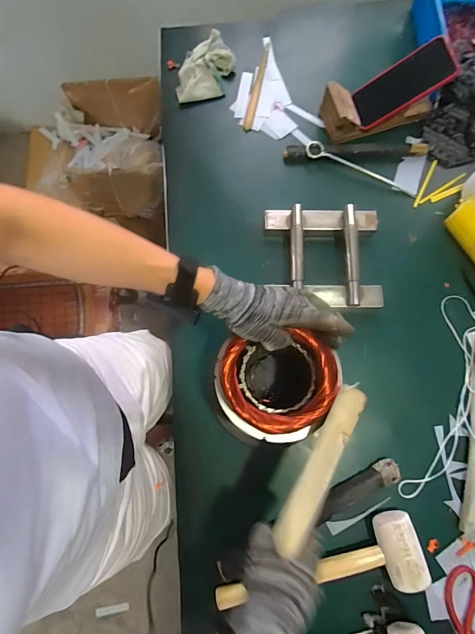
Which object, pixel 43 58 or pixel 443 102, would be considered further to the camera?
pixel 43 58

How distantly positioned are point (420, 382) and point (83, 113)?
1243 mm

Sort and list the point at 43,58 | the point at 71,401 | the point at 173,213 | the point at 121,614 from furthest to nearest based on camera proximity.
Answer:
the point at 43,58
the point at 121,614
the point at 173,213
the point at 71,401

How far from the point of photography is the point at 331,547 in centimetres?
50.6

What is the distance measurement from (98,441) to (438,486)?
1.626 ft

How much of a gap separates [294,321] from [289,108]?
0.510m

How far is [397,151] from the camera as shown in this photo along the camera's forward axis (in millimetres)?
657

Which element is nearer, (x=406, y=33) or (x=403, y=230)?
(x=403, y=230)

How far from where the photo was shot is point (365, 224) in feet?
1.996

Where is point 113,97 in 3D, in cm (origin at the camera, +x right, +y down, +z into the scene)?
(-39.2, -69.2, 110.9)

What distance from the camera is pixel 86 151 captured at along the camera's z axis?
1.196 meters

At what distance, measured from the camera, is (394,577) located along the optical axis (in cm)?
47.3

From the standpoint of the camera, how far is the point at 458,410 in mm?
558

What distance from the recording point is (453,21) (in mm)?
704

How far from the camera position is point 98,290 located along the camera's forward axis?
2.736 feet

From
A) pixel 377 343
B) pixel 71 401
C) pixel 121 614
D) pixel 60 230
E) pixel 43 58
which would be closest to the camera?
pixel 60 230

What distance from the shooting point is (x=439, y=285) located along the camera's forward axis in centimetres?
60.4

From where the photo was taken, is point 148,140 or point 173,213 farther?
point 148,140

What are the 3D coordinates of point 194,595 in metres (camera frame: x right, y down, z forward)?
(-0.061, 0.392, 0.496)

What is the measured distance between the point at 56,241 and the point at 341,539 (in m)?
0.540

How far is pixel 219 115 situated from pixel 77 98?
68.2cm

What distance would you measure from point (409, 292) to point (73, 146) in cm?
115.1

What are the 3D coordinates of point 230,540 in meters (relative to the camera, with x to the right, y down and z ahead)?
(-0.010, 0.333, 0.524)
